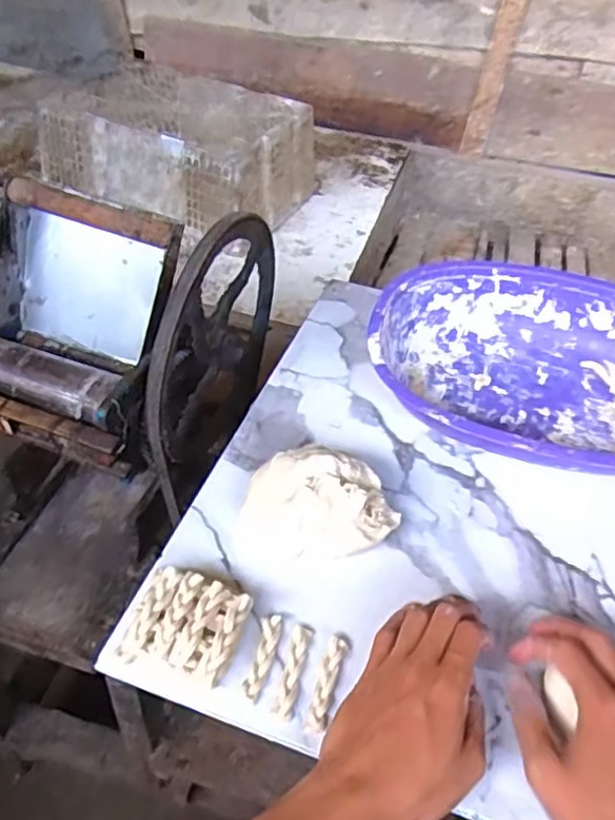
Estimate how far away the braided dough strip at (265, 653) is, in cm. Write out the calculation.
Opposite edges: (276, 614), (250, 701)
True span ≈ 5.9 cm
Span in the image = sqrt((276 - 250)^2 + (701 - 614)^2) = 91 px
Focal length ≈ 660 px
Distance = focal length * true span / span in the image = 660 * 5.9 / 91 = 42.8 cm
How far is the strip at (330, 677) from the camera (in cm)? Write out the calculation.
Opposite edges: (341, 634), (312, 732)
True span ≈ 6.5 cm
Span in the image = sqrt((341 - 312)^2 + (732 - 634)^2) = 102 px
Distance = focal length * true span / span in the image = 660 * 6.5 / 102 = 42.1 cm
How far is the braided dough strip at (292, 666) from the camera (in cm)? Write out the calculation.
Opposite edges: (304, 625), (280, 718)
True span ≈ 6.2 cm
Span in the image = sqrt((304 - 280)^2 + (718 - 625)^2) = 96 px
Distance = focal length * true span / span in the image = 660 * 6.2 / 96 = 42.6 cm
